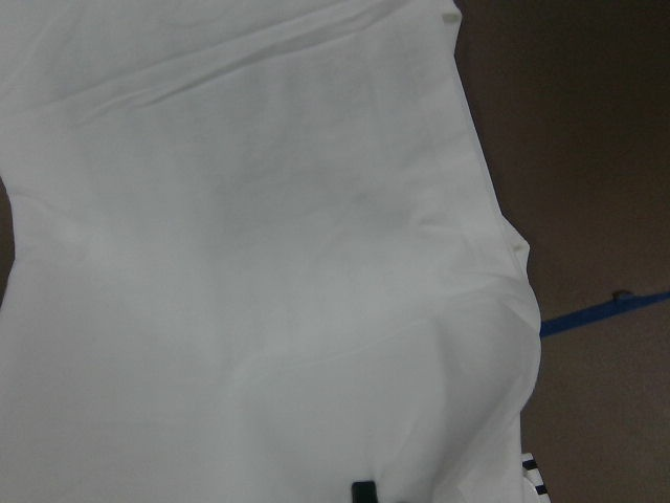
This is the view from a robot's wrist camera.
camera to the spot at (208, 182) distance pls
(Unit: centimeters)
Somewhere near 34.1 centimeters.

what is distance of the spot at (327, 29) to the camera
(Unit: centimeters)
Looks like 31.2 centimeters.

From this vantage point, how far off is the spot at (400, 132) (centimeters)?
Roughly 31.2 centimeters from the viewpoint.

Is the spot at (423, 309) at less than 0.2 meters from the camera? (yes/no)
No

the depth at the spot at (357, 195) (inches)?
Roughly 12.7 inches from the viewpoint.

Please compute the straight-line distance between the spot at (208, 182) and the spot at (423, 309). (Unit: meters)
My estimate is 0.172 meters.

